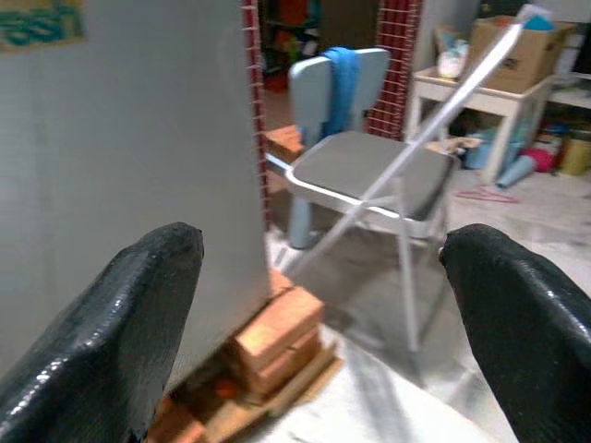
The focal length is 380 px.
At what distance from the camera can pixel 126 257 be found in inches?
2.93

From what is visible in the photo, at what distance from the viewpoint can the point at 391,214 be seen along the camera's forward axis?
82.0cm

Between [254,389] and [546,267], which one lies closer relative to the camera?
[546,267]

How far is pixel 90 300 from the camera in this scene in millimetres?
62

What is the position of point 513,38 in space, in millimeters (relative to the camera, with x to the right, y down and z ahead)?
(395, -327, 675)

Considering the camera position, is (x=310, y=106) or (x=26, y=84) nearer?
(x=26, y=84)

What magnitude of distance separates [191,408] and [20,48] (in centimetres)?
77.4

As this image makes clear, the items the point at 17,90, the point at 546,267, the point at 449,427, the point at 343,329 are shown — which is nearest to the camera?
the point at 546,267

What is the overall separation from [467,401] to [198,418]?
617mm

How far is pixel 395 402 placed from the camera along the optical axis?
861 mm

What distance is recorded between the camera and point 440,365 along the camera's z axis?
0.934 meters

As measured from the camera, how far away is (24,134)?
0.374 metres

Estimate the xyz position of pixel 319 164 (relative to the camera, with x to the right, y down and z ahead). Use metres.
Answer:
(0.059, -0.138, 0.972)

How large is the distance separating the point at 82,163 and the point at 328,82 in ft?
2.492

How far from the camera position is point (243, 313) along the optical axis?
787 mm

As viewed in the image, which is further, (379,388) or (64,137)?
(379,388)

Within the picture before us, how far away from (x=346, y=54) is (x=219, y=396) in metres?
0.932

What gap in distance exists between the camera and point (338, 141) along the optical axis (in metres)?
1.082

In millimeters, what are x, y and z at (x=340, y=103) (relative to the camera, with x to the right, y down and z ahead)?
(126, -328, 1073)

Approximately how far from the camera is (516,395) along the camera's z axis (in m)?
0.073

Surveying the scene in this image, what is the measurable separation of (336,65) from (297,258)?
613mm

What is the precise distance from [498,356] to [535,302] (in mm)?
18

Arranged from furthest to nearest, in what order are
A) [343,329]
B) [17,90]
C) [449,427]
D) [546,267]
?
[343,329], [449,427], [17,90], [546,267]
